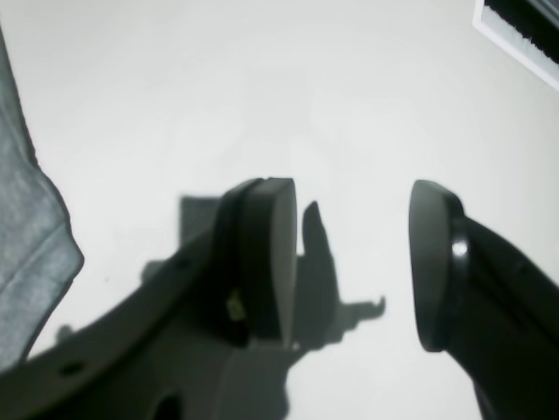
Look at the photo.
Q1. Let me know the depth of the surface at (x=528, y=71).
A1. 37.4 centimetres.

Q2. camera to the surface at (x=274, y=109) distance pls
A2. 26.9 centimetres.

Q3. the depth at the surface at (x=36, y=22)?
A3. 22.4 centimetres.

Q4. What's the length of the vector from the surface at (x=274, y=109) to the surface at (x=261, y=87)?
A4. 1.6 centimetres.

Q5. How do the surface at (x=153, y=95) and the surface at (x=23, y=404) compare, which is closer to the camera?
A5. The surface at (x=23, y=404).

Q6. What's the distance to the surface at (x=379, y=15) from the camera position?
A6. 30.4 centimetres.

